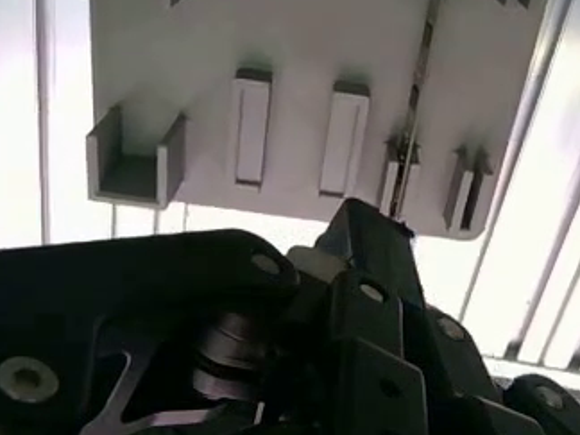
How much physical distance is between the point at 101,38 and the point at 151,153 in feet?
0.197

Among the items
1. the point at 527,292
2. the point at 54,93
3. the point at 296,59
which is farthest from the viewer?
the point at 527,292

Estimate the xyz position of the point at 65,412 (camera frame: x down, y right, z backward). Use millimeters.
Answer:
(20, -24, -74)

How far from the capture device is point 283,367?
11.4cm

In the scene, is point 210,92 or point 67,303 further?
point 210,92

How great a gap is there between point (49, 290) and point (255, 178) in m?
0.276

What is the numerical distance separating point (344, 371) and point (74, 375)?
1.38 inches

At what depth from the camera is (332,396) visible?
0.092 metres

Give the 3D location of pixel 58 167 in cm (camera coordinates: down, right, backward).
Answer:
(-2.6, -12.4, -38.8)

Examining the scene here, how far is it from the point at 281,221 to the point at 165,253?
283 mm

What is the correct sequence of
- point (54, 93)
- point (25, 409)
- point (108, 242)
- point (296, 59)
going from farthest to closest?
point (54, 93) > point (296, 59) > point (108, 242) > point (25, 409)

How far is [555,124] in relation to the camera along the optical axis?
1.158 feet

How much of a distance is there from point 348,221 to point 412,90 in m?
0.196

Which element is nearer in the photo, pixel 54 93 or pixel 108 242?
pixel 108 242

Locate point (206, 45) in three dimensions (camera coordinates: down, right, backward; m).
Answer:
(-0.080, -0.039, -0.343)

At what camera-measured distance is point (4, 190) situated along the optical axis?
1.304 feet

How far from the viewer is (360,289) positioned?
0.123 m

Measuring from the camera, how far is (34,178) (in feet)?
1.287

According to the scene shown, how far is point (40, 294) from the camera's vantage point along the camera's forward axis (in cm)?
8.8

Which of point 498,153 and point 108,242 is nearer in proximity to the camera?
point 108,242

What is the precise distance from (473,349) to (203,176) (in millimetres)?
264

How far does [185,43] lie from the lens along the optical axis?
1.126 ft

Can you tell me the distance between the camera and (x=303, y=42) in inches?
13.29
